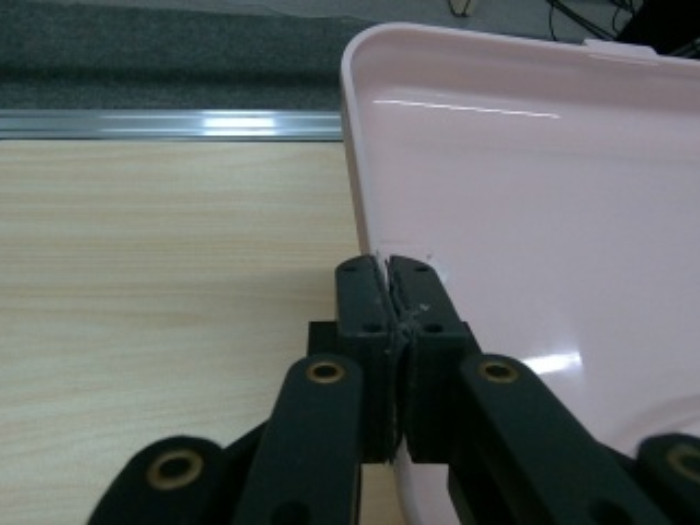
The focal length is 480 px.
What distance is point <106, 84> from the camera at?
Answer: 1079 millimetres
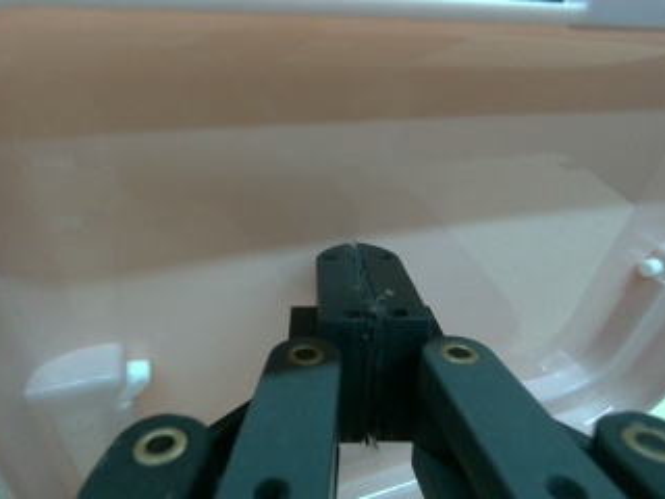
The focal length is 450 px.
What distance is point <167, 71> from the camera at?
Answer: 91 millimetres
